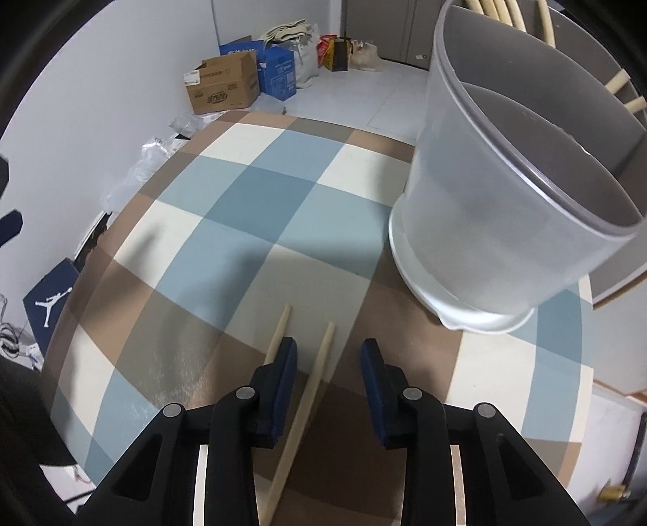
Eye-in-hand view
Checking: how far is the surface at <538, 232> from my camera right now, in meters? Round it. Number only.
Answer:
0.05
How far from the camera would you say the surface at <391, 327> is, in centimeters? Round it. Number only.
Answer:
13
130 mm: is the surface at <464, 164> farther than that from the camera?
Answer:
No
